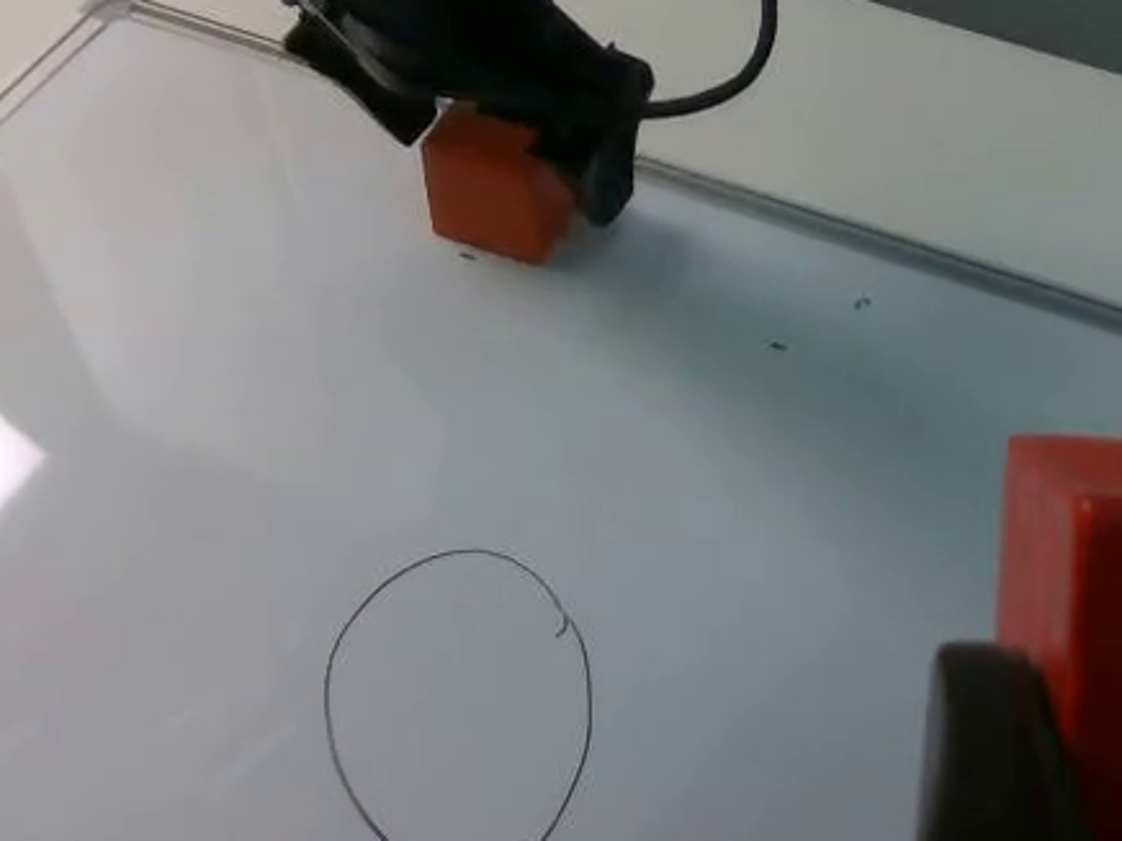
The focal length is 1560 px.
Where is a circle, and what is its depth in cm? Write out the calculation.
Pixel: (459, 713)
Endpoints: (360, 817), (564, 613)
Size in the image = sqrt((564 - 360)**2 + (817 - 613)**2) = 288 px
Physical size ~ 9.4 cm
Distance from the camera = focal length * physical size / size in the image = 1560 * 9.4 / 288 = 50.9 cm
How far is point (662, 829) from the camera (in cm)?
50.9
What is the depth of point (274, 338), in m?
0.633
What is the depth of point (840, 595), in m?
0.567
